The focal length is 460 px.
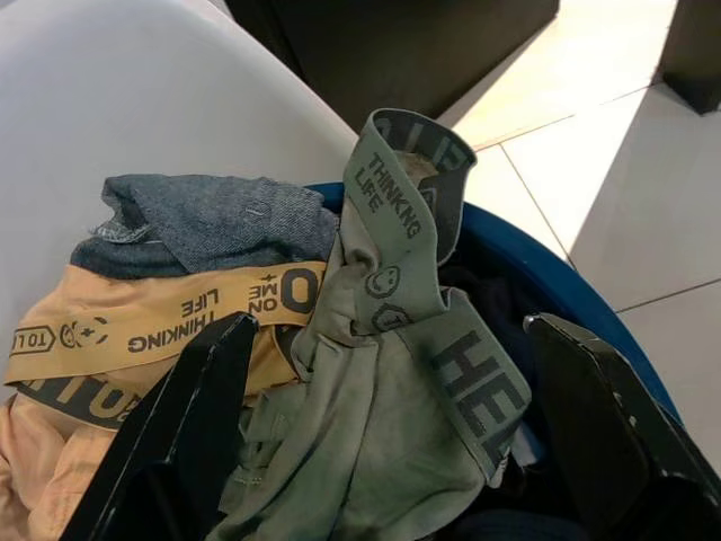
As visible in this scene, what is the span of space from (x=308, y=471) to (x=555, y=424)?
0.094 metres

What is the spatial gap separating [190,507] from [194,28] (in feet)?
1.006

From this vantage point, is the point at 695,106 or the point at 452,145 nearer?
the point at 452,145

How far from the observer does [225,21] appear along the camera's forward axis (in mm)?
304

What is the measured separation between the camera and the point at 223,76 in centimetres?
31.2

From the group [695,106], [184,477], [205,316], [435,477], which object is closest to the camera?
[184,477]

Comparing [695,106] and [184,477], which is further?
[695,106]

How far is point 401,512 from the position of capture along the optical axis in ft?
0.501

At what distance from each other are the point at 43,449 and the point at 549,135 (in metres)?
1.218

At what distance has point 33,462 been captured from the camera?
0.212 meters

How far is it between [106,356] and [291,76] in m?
0.225

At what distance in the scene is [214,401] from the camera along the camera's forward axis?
0.278 ft

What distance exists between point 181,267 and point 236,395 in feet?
0.474

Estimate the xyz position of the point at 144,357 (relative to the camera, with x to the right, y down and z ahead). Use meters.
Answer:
(-0.101, 0.041, 0.213)

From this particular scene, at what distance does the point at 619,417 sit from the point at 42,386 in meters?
0.245

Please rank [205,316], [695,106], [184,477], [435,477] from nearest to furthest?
1. [184,477]
2. [435,477]
3. [205,316]
4. [695,106]

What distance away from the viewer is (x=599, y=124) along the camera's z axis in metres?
1.145

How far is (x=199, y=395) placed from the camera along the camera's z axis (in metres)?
0.079

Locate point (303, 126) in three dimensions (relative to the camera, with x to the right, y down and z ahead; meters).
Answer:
(-0.044, -0.105, 0.339)

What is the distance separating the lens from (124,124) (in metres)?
0.303

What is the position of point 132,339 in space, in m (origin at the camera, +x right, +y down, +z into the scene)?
(-0.108, 0.033, 0.216)

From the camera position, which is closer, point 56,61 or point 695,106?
point 56,61

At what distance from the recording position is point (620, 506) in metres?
0.074
